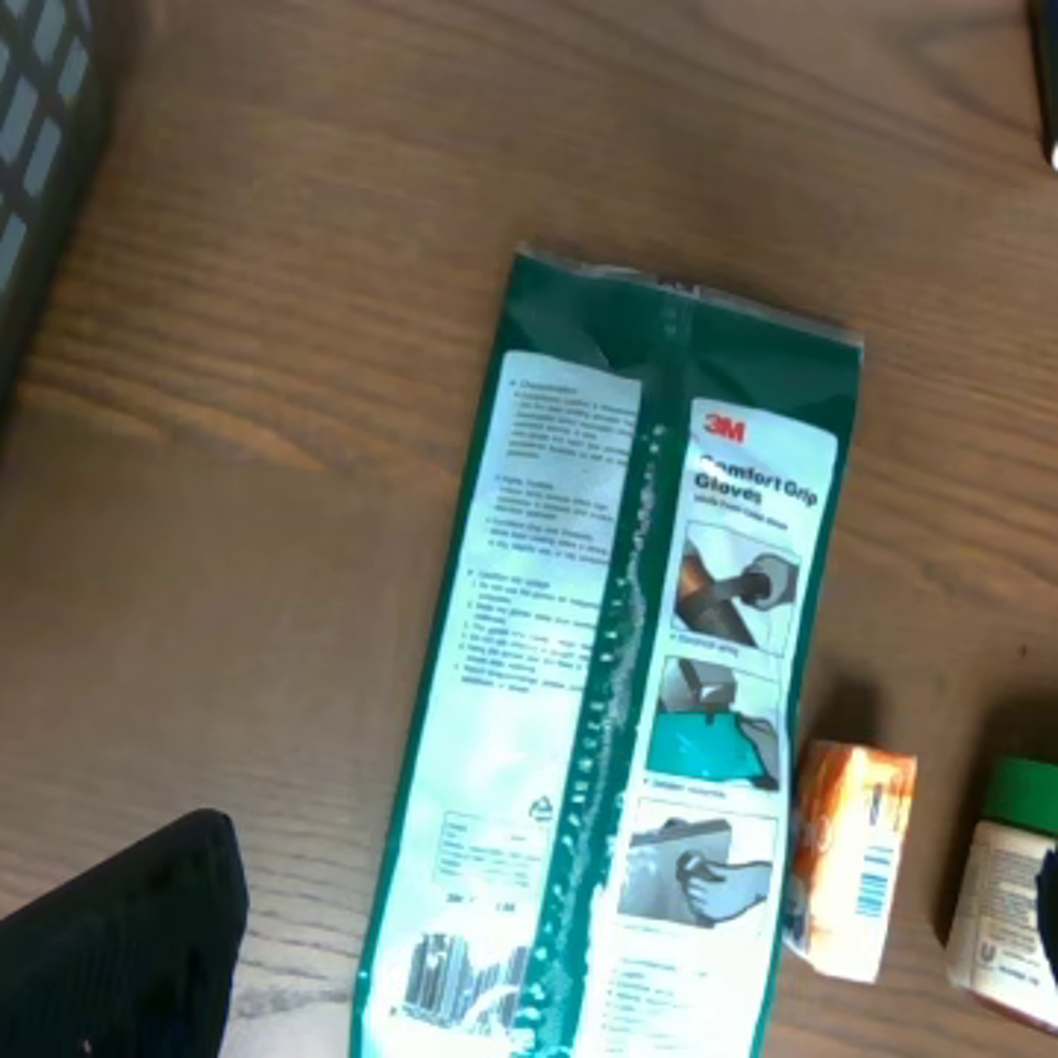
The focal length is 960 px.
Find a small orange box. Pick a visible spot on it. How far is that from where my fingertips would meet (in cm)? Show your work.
Where the fingertips would meet: pixel (626, 868), depth: about 9.5 cm
Small orange box: pixel (853, 780), depth: about 32.2 cm
Forward = object depth - fingertip depth = 32.2 - 9.5 = 22.7 cm
Right of the fingertips: about 7.4 cm
Down from the fingertips: about 5.1 cm
Distance = sqrt(forward^2 + right^2 + down^2) = sqrt(22.7^2 + 7.4^2 + 5.1^2) = 24.4 cm
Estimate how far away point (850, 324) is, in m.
0.41
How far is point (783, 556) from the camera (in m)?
0.34
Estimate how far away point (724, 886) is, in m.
0.32
